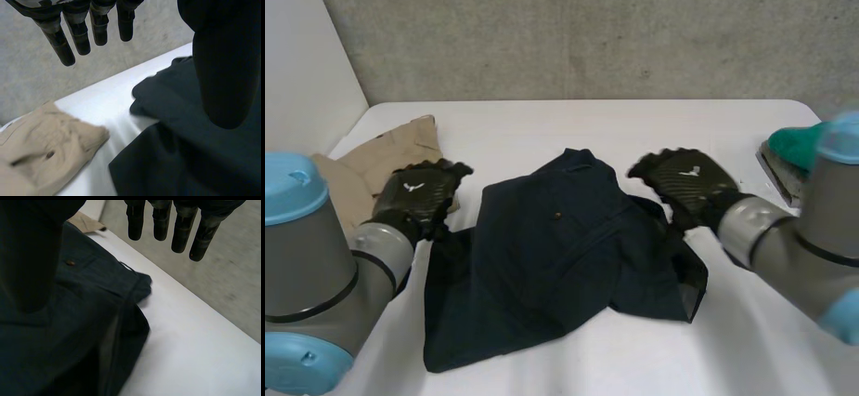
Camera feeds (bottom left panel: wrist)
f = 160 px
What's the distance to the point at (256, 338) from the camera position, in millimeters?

Somewhere near 529 mm.

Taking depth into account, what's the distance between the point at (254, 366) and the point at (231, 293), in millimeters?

263 mm or so.

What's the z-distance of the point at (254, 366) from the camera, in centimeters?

It's roughly 38 cm from the lens.

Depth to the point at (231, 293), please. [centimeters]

The point at (231, 293) sits about 56 cm away.

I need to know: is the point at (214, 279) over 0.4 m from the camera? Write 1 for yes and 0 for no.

1

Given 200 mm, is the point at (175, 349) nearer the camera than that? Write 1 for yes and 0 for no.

0

